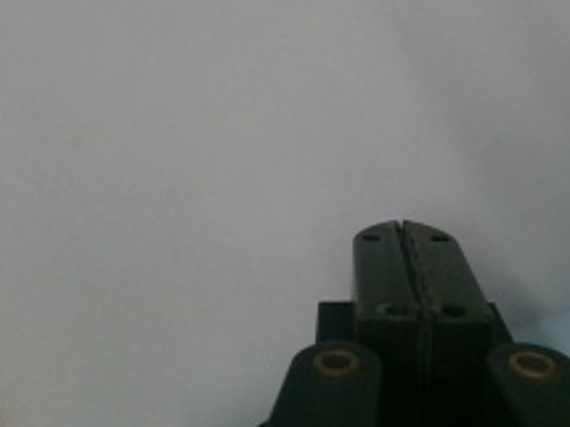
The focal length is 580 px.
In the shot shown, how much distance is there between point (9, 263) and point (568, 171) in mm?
131

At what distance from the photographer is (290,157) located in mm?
134

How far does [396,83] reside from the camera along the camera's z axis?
0.132m

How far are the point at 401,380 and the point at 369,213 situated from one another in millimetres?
57

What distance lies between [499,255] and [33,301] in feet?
0.351

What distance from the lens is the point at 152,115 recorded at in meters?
0.145

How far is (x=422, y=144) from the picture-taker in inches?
4.99

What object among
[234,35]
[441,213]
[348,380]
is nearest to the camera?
[348,380]

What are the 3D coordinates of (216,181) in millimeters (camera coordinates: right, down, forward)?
(-16, -7, 137)

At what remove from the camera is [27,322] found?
14.0 cm

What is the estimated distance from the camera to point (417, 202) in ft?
0.407

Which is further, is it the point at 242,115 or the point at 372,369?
the point at 242,115

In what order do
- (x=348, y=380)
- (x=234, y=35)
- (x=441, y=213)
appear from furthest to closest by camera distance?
(x=234, y=35)
(x=441, y=213)
(x=348, y=380)

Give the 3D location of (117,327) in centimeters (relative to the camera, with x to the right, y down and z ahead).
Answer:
(-3.7, 2.6, 13.4)

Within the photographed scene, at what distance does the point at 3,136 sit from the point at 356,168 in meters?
0.091

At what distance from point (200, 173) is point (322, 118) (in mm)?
31

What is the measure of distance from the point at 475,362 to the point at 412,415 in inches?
0.44

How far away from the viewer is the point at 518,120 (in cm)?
12.3

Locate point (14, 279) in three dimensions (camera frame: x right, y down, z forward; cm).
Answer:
(-6.4, 1.6, 14.3)

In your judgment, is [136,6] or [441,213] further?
[136,6]

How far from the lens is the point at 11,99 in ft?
0.512

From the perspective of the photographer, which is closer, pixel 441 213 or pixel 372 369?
pixel 372 369

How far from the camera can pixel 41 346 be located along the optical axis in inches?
5.42
